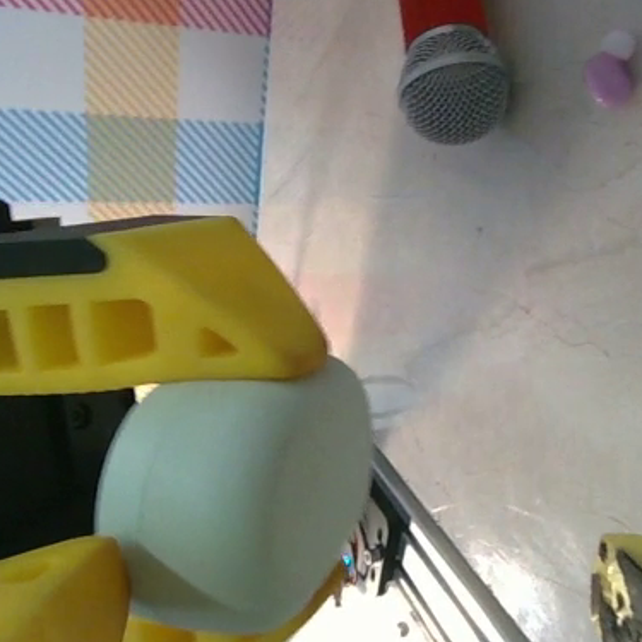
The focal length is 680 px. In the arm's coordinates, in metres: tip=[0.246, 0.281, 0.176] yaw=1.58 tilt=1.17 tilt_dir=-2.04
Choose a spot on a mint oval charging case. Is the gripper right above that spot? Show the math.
Mint oval charging case: at (233, 485)
Where the gripper would land: right of the image
Error right in the image: about -0.008 m
Error up in the image: about 0.011 m
Image right, in the arm's axes = (cos(yaw), sin(yaw)) = (cos(1.58), sin(1.58)) = (-0.009, 1.000)
Image up, in the arm's axes = (-sin(yaw), cos(yaw)) = (-1.000, -0.009)
Move = error right * image right + error up * image up = -0.008 * (-0.009, 1.000) + 0.011 * (-1.000, -0.009) = (-0.011, -0.008) m
New position = tip + move = (0.246, 0.281) + (-0.011, -0.008) = (0.235, 0.273) m
Distance to move = sqrt((-0.011)^2 + (-0.008)^2) = 0.014 m
Lined up (within 0.02 m)? 0.014 < 0.02, so yes
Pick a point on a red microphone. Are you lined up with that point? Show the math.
Red microphone: at (437, 5)
Where the gripper would land: right of the image
Error right in the image: about -0.178 m
Error up in the image: about 0.171 m
Image right, in the arm's axes = (cos(yaw), sin(yaw)) = (cos(1.58), sin(1.58)) = (-0.009, 1.000)
Image up, in the arm's axes = (-sin(yaw), cos(yaw)) = (-1.000, -0.009)
Move = error right * image right + error up * image up = -0.178 * (-0.009, 1.000) + 0.171 * (-1.000, -0.009) = (-0.169, -0.180) m
New position = tip + move = (0.246, 0.281) + (-0.169, -0.180) = (0.077, 0.101) m
Distance to move = sqrt((-0.169)^2 + (-0.180)^2) = 0.247 m
Lined up (within 0.02 m)? 0.247 >= 0.02, so no
